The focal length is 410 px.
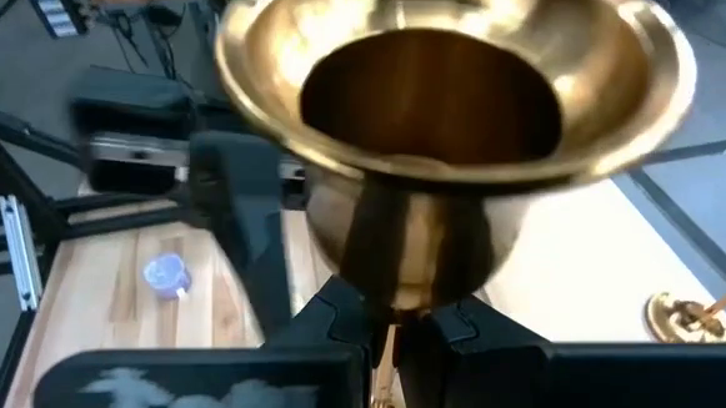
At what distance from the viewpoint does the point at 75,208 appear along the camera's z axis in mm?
613

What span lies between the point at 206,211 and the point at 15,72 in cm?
309.5

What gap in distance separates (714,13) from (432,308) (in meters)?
3.784

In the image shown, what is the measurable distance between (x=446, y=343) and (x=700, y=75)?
10.341 ft

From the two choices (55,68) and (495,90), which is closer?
(495,90)

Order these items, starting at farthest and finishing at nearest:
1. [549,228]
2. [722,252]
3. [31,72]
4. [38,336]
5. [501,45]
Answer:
[31,72] → [722,252] → [38,336] → [549,228] → [501,45]

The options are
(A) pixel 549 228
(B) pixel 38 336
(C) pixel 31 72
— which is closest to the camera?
(A) pixel 549 228

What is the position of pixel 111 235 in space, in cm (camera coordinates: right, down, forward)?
(-38.2, 4.7, 60.1)

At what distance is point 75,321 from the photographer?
0.512 metres

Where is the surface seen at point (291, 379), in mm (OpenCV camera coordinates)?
(-6, 15, 34)

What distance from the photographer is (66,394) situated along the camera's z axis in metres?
0.033

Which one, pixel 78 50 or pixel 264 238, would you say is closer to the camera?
pixel 264 238

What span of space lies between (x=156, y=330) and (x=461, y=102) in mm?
540

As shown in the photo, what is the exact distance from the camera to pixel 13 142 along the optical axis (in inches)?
18.14

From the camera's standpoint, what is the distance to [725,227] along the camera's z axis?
5.516 ft

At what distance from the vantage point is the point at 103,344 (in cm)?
49.3

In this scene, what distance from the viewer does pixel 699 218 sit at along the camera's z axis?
5.611ft

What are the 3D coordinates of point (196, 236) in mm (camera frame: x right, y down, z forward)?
(-250, 49, 602)

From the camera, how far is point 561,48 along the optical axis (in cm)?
7.1

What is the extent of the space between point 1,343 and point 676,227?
2100mm

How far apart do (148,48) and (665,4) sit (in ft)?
11.160

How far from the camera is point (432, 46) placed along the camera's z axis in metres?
0.078

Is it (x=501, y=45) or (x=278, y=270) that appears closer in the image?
(x=501, y=45)
